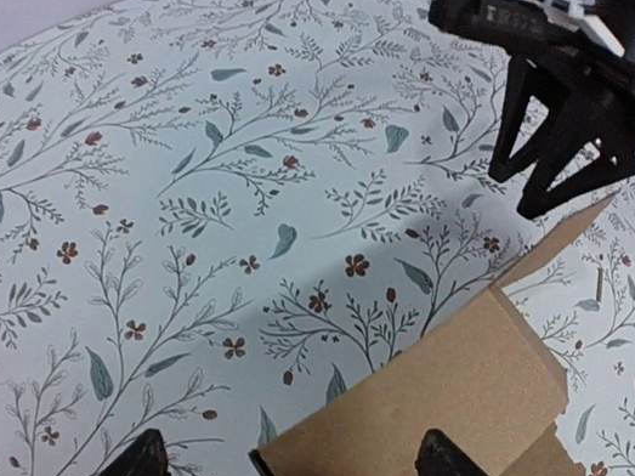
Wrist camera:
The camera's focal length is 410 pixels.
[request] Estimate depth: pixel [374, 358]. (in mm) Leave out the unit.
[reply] 238
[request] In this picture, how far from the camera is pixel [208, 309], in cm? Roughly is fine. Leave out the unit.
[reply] 24
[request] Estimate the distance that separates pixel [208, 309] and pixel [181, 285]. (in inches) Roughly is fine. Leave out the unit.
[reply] 1
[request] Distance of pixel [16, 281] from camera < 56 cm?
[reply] Yes.
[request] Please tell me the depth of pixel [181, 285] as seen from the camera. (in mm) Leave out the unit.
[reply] 248
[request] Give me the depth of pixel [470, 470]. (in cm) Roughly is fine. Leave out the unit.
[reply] 7
